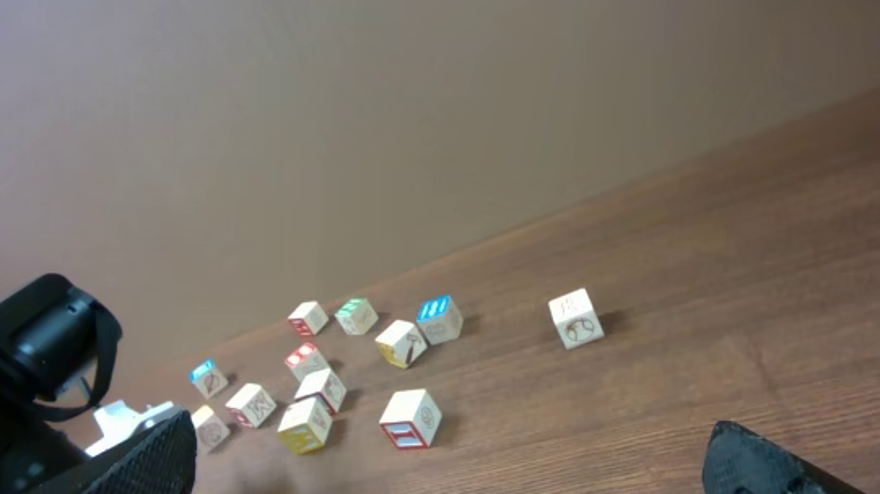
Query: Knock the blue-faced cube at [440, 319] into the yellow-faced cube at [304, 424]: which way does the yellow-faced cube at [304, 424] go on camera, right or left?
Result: left
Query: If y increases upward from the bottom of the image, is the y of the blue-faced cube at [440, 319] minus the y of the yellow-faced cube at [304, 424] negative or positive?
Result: positive
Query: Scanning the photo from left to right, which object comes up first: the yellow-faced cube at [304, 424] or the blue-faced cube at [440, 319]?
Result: the yellow-faced cube
